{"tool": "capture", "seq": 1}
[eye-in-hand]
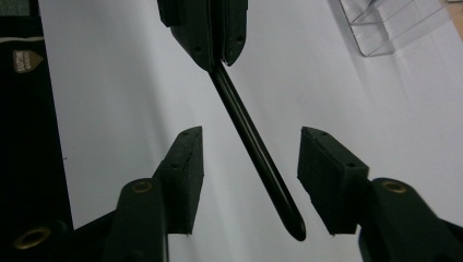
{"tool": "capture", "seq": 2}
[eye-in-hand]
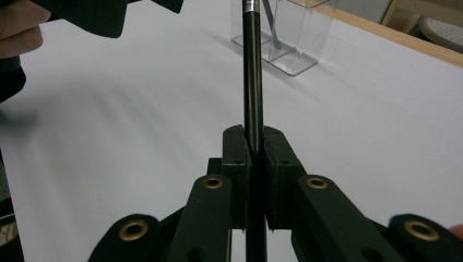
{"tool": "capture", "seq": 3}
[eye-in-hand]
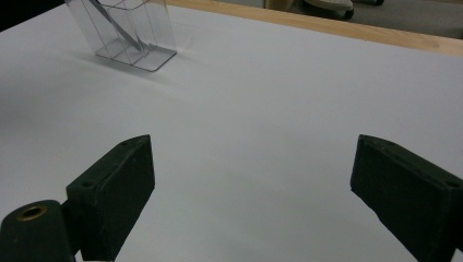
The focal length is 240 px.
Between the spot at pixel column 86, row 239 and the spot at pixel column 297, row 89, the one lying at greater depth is the spot at pixel column 297, row 89.
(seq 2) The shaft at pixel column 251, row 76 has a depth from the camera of 8.2 centimeters.
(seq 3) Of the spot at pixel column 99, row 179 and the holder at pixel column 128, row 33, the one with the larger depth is the holder at pixel column 128, row 33.
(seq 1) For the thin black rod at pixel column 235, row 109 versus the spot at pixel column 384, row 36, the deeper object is the spot at pixel column 384, row 36.
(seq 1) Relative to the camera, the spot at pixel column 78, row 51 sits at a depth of 18.6 centimeters.
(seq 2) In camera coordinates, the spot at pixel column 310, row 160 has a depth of 21.9 centimeters.
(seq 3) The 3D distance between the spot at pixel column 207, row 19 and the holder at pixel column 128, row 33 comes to 18.0 centimeters.
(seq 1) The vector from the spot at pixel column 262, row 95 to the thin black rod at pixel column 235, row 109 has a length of 13.2 centimeters.
